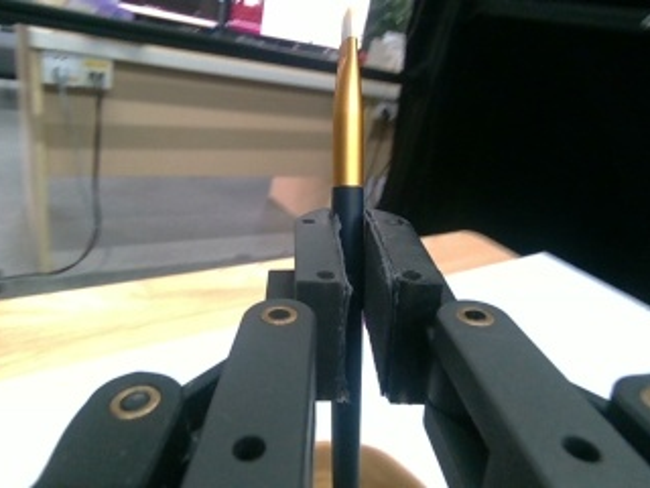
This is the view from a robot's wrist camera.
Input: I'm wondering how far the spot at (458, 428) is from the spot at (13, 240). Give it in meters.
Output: About 1.856 meters
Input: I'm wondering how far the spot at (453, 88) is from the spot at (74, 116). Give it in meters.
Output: About 1.112 meters
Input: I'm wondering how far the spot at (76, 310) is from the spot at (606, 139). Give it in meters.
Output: About 1.178 meters
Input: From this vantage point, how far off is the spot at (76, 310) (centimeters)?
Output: About 30.2 centimeters
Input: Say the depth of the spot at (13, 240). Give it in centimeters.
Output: About 153.1 centimeters
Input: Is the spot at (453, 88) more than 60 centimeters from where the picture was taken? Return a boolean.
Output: True
